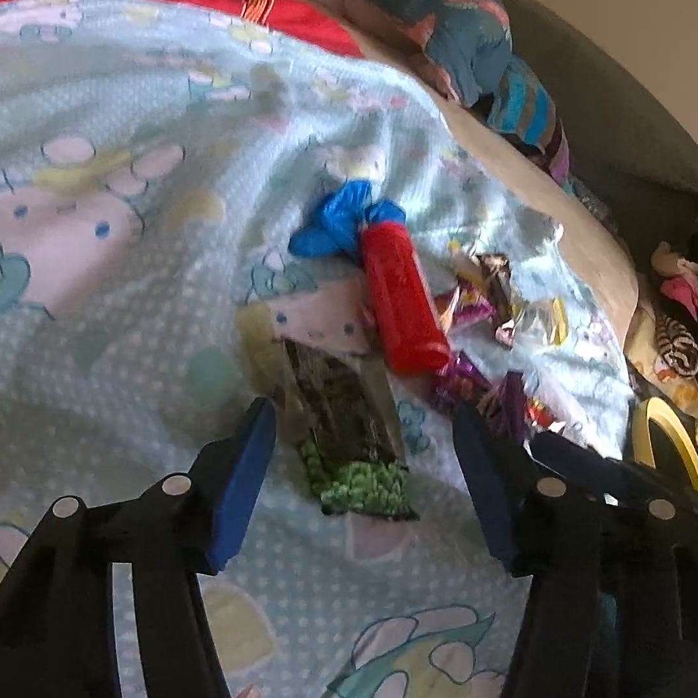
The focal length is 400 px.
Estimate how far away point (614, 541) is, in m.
0.056
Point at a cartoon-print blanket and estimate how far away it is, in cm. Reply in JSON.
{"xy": [72, 204], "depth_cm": 13.9}
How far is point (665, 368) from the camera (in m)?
0.917
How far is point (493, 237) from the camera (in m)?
0.397
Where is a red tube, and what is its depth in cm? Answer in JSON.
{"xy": [414, 338], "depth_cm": 18.8}
